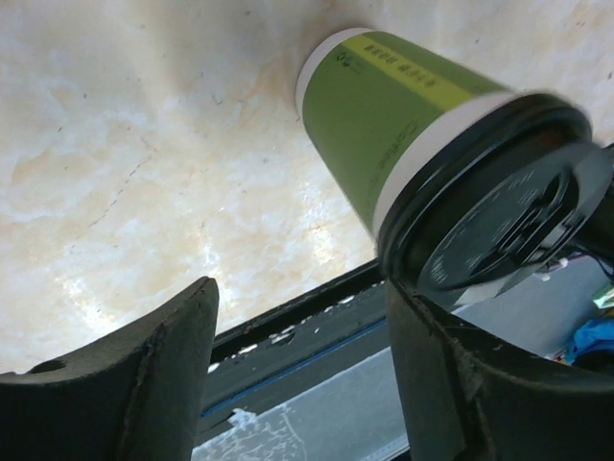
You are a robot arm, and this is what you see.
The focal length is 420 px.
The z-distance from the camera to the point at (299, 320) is 35.3 centimeters.
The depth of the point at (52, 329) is 24.0 centimeters.
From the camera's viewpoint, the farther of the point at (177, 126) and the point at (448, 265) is the point at (177, 126).
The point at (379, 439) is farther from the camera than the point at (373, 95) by 50.2 centimeters.
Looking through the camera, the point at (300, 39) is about 19.6 centimeters away.
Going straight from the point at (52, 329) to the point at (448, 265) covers 22.6 centimeters.
